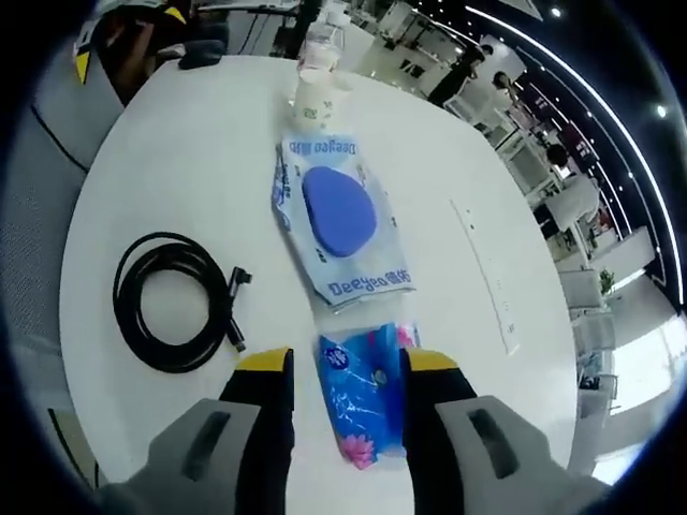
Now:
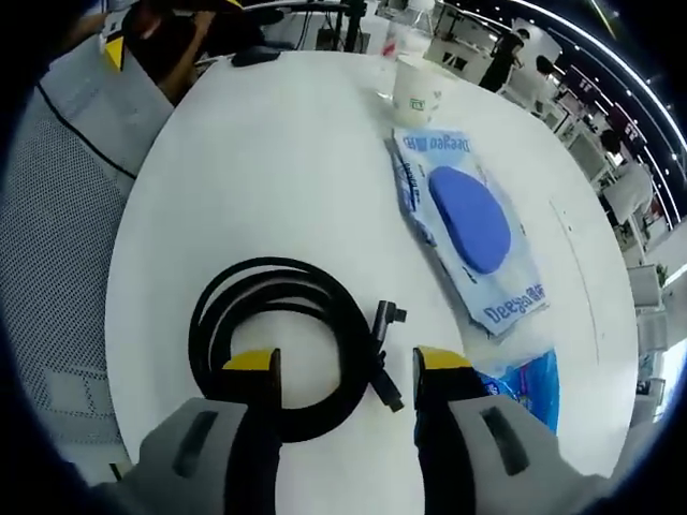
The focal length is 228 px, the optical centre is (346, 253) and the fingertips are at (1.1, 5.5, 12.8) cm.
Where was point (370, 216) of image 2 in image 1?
[246, 206]
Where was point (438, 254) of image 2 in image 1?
[291, 237]
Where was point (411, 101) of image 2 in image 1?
[304, 110]
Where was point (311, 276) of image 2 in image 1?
[190, 247]
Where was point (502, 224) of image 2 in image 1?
[369, 216]
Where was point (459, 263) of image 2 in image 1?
[314, 246]
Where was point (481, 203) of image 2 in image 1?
[351, 197]
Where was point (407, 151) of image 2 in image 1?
[290, 154]
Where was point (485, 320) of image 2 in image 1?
[326, 292]
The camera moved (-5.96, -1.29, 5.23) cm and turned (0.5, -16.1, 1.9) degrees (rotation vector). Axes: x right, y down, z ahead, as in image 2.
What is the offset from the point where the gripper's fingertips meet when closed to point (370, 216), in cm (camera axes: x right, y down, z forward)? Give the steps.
Same point in image 1: (246, 206)
Lens distortion: too large to triangulate
Estimated depth ≈ 17.5 cm
Right of the camera = (x - centre x) * depth / focal length = (370 - 346) * 17.5 / 228 = 1.8 cm
Down from the camera = (y - centre y) * depth / focal length = (216 - 253) * 17.5 / 228 = -2.8 cm
Offset = (right, down, depth) - fingertips = (1.8, -2.8, 17.5) - (1.1, 5.5, 12.8) = (0.7, -8.3, 4.7) cm
Is that point where the fingertips would close? no
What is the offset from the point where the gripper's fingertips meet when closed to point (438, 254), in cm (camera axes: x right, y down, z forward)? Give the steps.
Same point in image 1: (291, 237)
Lens distortion: too large to triangulate
Estimated depth ≈ 15.8 cm
Right of the camera ≈ 6.7 cm
Down from the camera ≈ 0.1 cm
Offset = (right, down, depth) - fingertips = (6.7, 0.1, 15.8) - (1.1, 5.5, 12.8) = (5.6, -5.4, 3.0) cm
Is that point where the fingertips would close? no
